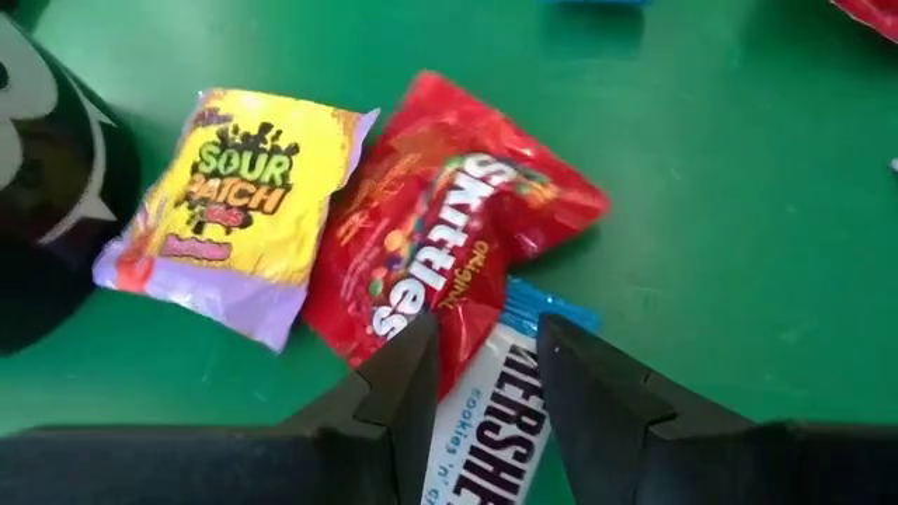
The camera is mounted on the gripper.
[request] Project the fingertip-to-yellow-and-pink packet located at (239, 197) vector onto the approach axis: how long is it in inches? Just the number.
[reply] 1.7
[request] How far must you still advance to be level with the red packet located at (435, 240) in inches? Just the number.
[reply] 0.7
[request] Tell me the up/down offset of the red packet located at (435, 240) relative to the end effector's line of sight in the wrist image. Use inches.
[reply] up: 0.7
[request] How close are the fingertips to the black bucket located at (42, 197), distance-wise in inches? Just the number.
[reply] 5.2
[request] The yellow-and-pink packet located at (239, 197): how far above or below the gripper axis, as the wrist camera sees it in inches?
[reply] up: 1.0
[request] Tell me how far the end effector's fingertips are from the white-and-blue bar located at (484, 420). Use inches. Just the number.
[reply] 0.8
[request] The red packet located at (435, 240), relative to the gripper: left side or right side?
[reply] left
